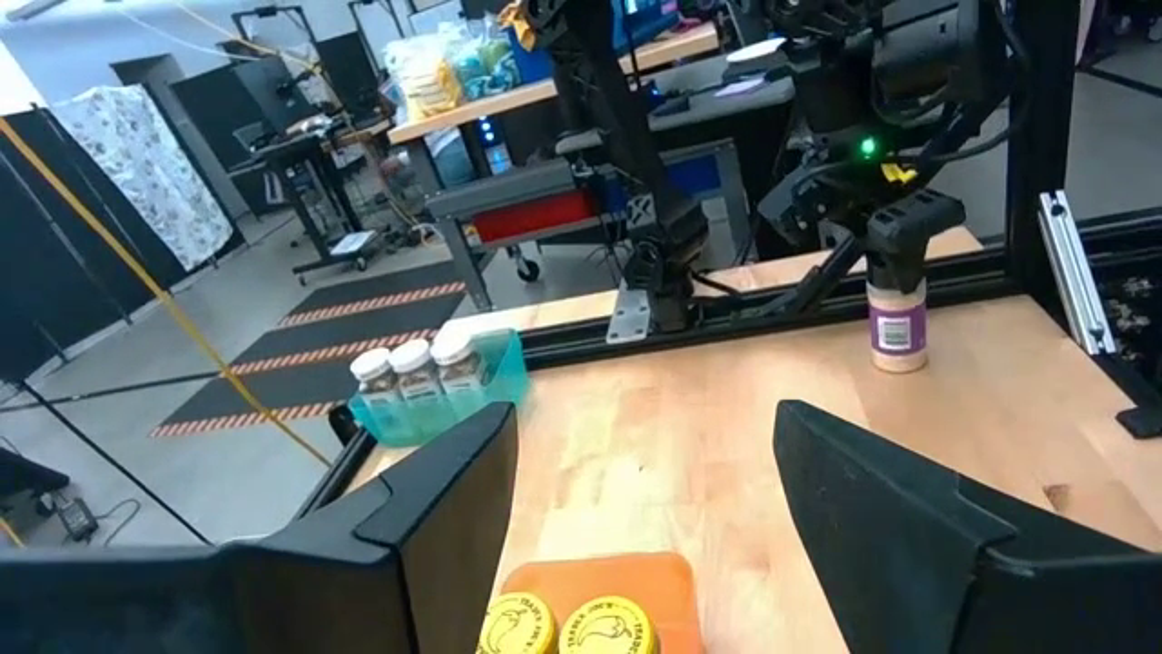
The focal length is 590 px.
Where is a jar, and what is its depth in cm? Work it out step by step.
Position in the image: (413, 364)
Edge pixels: (406, 342), (424, 397)
Apparent size = √((424 − 406)² + (397 − 342)²) = 58 px
Actual size ≈ 6.5 cm
Depth = focal length × actual size / apparent size = 590 × 6.5 / 58 = 66.1 cm
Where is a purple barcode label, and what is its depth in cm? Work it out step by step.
Position in the image: (897, 326)
Edge pixels: (873, 332), (925, 328)
Apparent size = √((925 − 873)² + (332 − 328)²) = 52 px
Actual size ≈ 4.6 cm
Depth = focal length × actual size / apparent size = 590 × 4.6 / 52 = 52.2 cm
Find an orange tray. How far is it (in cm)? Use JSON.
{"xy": [647, 578], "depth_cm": 37.1}
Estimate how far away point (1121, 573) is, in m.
0.045
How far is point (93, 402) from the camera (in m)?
3.544
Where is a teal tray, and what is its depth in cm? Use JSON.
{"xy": [405, 424], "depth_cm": 66.4}
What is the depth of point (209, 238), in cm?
541.7
